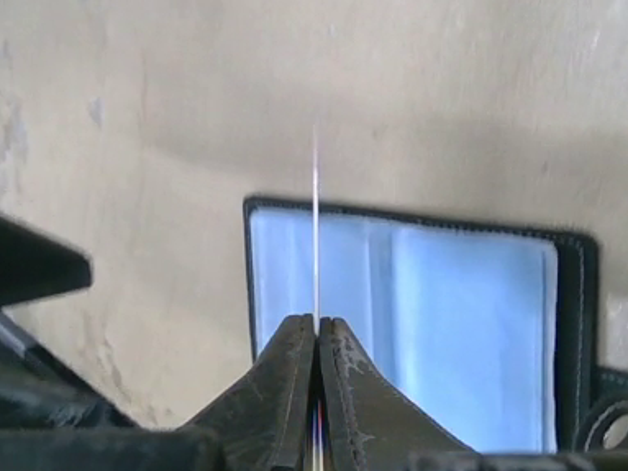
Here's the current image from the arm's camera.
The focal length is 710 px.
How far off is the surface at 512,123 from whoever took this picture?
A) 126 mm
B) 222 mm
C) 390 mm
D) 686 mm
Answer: B
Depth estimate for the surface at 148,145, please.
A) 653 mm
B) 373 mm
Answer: B
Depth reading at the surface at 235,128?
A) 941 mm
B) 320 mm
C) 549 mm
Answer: B
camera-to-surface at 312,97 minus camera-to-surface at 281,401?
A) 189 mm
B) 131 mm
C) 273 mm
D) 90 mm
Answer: A
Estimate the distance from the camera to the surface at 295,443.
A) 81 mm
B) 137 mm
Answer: A
